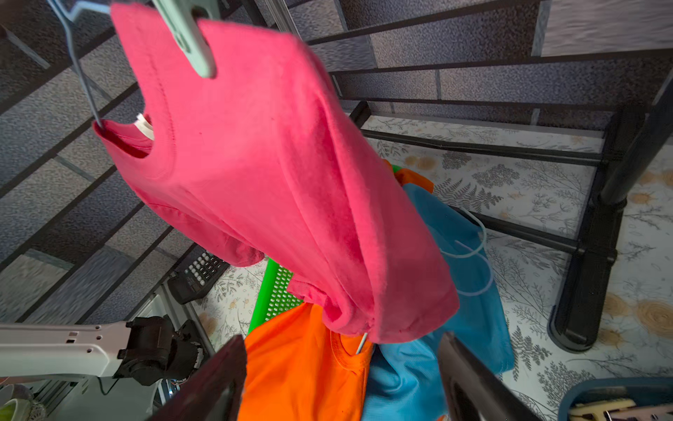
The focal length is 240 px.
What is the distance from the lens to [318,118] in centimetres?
9.5

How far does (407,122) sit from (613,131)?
0.387 m

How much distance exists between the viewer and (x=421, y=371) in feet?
0.791

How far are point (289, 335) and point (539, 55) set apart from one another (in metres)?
0.617

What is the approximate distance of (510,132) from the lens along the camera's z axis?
1.634 feet

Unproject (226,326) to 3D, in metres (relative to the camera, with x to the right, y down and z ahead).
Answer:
(-0.247, 0.233, 0.514)

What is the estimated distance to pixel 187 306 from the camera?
0.600 m

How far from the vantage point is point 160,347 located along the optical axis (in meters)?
0.414

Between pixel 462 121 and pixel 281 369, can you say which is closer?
pixel 281 369

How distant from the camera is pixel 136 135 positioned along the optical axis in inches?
9.06

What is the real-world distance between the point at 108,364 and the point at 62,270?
349mm

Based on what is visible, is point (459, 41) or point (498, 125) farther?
point (498, 125)

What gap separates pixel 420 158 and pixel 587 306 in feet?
1.226

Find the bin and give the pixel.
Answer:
(637, 385)

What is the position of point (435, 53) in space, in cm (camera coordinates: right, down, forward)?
(21.6, -33.4, 53.2)

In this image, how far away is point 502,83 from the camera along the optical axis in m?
0.494

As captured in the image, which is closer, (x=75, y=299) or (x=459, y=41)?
(x=459, y=41)

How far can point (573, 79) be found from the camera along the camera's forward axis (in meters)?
0.418
